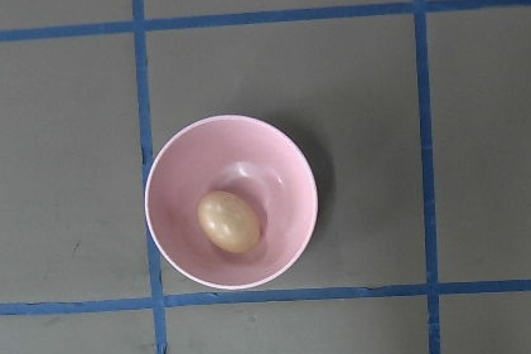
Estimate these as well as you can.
Prompt: how wide is the pink bowl, more than 30 cm? (yes/no)
Response: no

